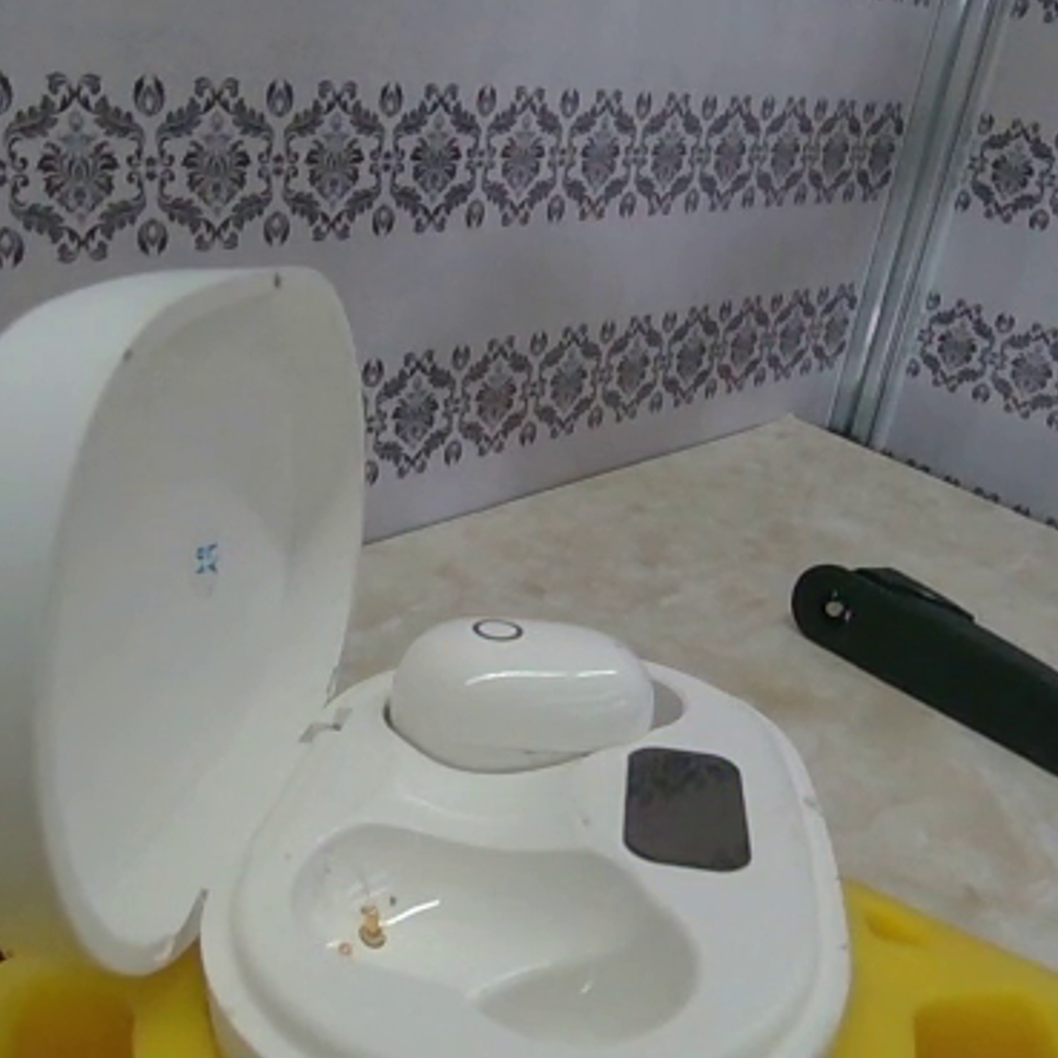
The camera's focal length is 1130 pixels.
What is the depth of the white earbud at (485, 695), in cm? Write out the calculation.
Physical size: about 2.0 cm
Endpoints: (391, 695), (652, 695)
Size in the image = 652 - 391 = 261 px
Depth = focal length * physical size / size in the image = 1130 * 2.0 / 261 = 8.7 cm
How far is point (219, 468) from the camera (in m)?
0.079
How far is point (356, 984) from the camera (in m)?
0.060
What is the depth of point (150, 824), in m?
0.068
